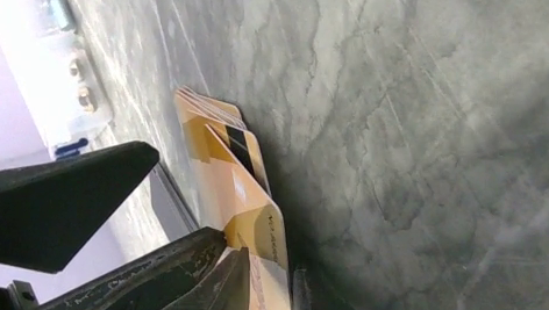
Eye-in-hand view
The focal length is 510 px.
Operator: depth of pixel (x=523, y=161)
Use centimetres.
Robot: 6.8
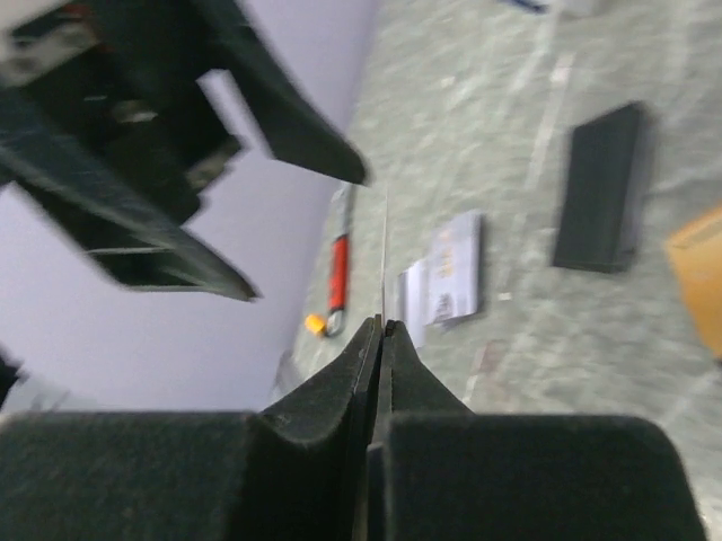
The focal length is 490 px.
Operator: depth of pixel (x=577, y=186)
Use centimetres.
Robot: 28.9
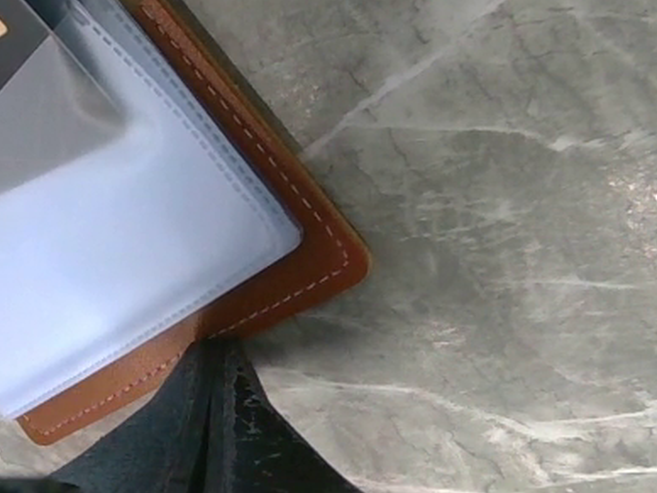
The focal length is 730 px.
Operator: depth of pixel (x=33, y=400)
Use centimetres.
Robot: 15.5
